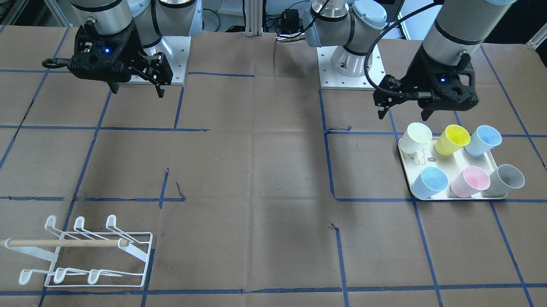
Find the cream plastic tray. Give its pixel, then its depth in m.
(451, 163), 0.942 m
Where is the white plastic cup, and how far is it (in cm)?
(416, 135), 94.3 cm
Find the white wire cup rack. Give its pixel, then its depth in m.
(111, 267), 0.748 m
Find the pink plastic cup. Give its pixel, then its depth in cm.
(473, 180), 87.4 cm
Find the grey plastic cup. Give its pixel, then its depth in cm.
(507, 178), 87.9 cm
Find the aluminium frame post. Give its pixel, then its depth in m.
(253, 8), 1.090 m
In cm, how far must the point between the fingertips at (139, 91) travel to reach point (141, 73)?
8.0
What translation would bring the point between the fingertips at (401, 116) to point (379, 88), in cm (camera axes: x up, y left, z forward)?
4.3, 6.8, -6.3
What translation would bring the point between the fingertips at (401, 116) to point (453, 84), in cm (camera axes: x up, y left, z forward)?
4.5, -5.7, -8.6
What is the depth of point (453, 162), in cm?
94.6
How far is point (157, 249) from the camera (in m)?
0.772
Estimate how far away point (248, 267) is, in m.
0.762
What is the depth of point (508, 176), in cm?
87.6
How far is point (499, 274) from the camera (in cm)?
78.5
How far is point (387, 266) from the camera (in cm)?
77.7
